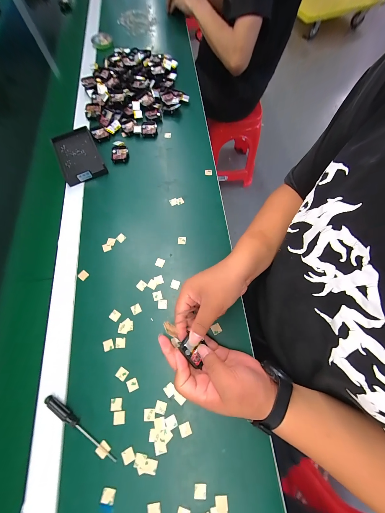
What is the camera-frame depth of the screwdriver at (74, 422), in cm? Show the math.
Edges: (46, 397), (116, 462)
Actual size across the view ≈ 13.6 cm
Size in the image = sqrt((116 - 46)^2 + (462 - 397)^2) = 96 px
Focal length ≈ 190 px
Distance from the camera = focal length * actual size / size in the image = 190 * 13.6 / 96 = 26.9 cm
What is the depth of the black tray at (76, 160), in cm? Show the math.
Edges: (70, 131), (88, 180)
Actual size across the view ≈ 12.1 cm
Size in the image = sqrt((88 - 70)^2 + (180 - 131)^2) = 52 px
Distance from the camera = focal length * actual size / size in the image = 190 * 12.1 / 52 = 44.2 cm
